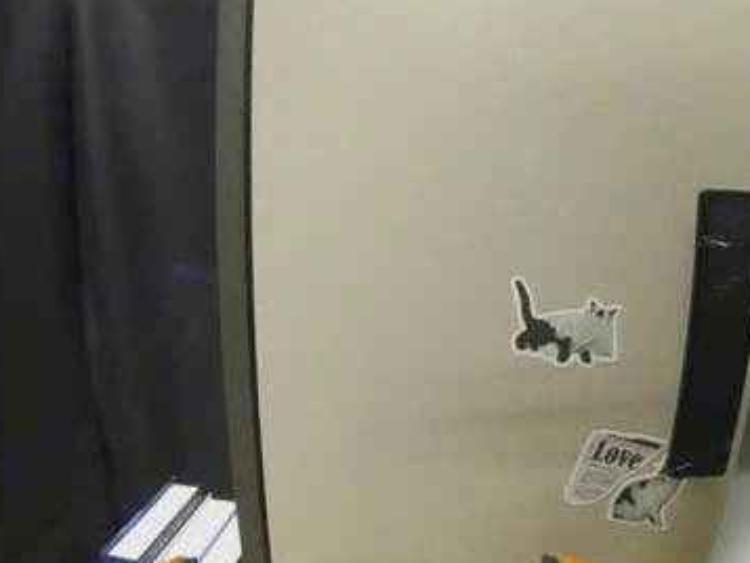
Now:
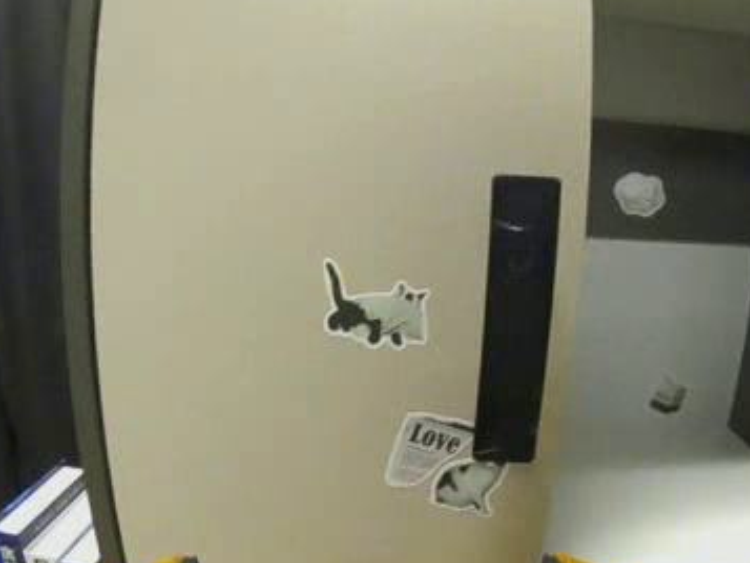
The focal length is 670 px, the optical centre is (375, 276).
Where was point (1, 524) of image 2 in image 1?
[115, 549]
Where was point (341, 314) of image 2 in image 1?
[530, 332]
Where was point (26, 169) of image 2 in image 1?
[117, 178]
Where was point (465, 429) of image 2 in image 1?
[652, 446]
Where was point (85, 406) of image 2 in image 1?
[241, 427]
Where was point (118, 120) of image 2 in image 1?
[281, 128]
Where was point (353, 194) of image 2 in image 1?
[543, 206]
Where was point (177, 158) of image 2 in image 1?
[351, 169]
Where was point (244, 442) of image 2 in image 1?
[418, 464]
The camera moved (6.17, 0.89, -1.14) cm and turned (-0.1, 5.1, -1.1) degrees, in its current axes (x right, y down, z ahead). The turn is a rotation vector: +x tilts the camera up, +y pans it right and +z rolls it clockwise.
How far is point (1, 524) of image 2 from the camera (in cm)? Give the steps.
Same point in image 1: (115, 549)
Lens distortion: too large to triangulate
Estimated depth ≈ 52.0 cm
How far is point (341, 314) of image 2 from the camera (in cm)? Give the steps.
Same point in image 1: (530, 332)
Lens distortion: too large to triangulate
Estimated depth ≈ 33.3 cm
